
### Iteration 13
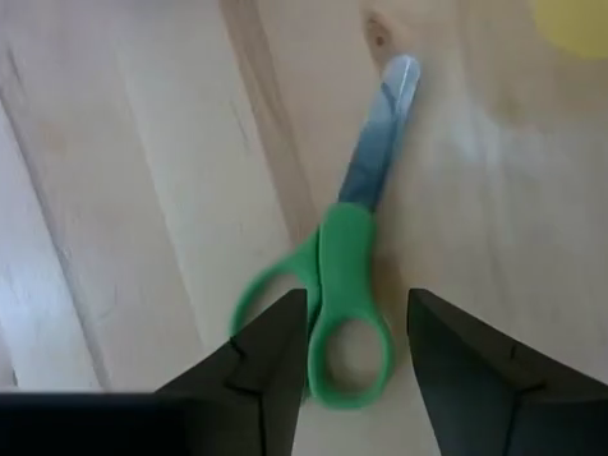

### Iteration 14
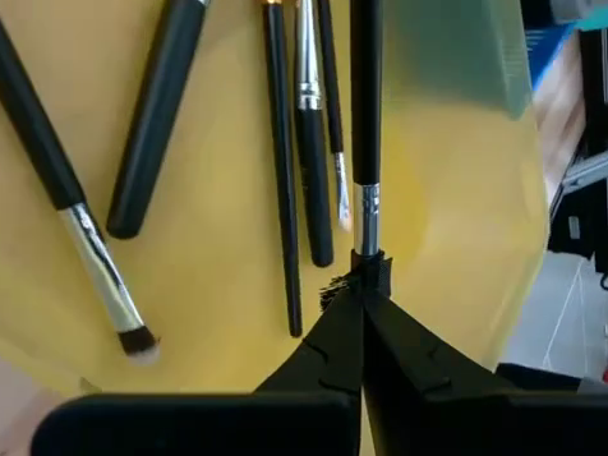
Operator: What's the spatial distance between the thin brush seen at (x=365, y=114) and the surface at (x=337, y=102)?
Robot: 88 mm
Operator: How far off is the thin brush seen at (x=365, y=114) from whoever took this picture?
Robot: 91 mm
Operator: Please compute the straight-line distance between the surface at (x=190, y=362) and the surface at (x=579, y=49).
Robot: 519 mm
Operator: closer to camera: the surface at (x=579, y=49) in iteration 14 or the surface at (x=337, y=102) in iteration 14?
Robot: the surface at (x=337, y=102) in iteration 14
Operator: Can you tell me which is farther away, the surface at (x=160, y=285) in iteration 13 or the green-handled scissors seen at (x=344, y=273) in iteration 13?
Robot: the surface at (x=160, y=285) in iteration 13
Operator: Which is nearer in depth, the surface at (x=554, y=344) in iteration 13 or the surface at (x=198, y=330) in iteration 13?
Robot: the surface at (x=554, y=344) in iteration 13
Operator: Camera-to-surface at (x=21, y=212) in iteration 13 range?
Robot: 171 mm
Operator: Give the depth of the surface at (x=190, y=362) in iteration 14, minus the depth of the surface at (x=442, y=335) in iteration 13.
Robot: 72 mm
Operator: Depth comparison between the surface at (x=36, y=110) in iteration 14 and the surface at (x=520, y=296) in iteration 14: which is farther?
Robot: the surface at (x=520, y=296) in iteration 14
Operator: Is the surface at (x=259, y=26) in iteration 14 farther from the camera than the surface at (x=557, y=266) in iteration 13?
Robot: yes
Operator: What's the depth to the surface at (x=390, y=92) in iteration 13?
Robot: 132 mm
